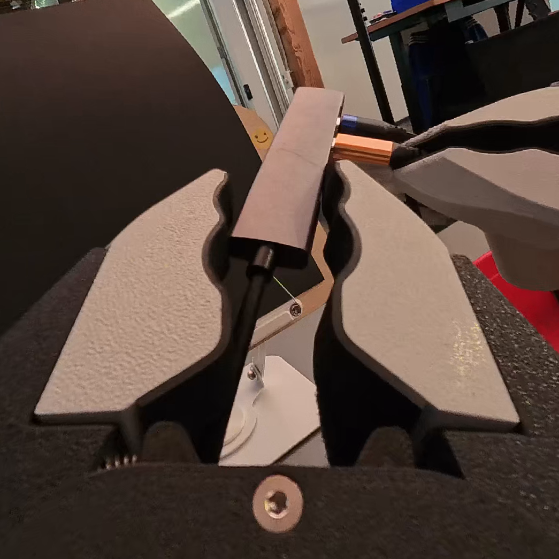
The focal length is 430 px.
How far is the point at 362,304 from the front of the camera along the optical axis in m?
0.08

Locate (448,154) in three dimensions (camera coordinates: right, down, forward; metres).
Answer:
(0.055, -0.042, 0.133)

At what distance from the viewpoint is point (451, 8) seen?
202.8 cm

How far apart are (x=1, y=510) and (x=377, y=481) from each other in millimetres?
45

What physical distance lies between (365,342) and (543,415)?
2.7 cm

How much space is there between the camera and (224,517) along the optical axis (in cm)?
5.4

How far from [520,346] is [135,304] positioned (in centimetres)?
6.8

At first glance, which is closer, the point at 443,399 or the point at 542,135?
the point at 443,399

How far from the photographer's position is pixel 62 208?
14.96 inches

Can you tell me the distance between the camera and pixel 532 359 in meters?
0.07

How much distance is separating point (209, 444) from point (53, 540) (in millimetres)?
59

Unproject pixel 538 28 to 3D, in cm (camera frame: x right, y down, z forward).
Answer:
(82.9, -80.5, 122.9)

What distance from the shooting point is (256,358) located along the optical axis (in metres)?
0.54

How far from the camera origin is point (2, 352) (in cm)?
7.4

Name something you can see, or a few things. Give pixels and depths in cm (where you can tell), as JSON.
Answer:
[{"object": "blue plug", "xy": [350, 122], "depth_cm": 15.3}, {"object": "slim dark grey hub", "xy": [295, 167], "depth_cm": 13.4}, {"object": "black board", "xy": [47, 161], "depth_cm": 38.5}, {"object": "orange USB-C plug", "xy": [361, 151]}, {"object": "white plate", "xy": [269, 405], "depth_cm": 53.5}]

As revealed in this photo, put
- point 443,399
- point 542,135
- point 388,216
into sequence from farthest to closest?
point 542,135
point 388,216
point 443,399

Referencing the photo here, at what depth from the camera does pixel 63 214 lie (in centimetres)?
38.0
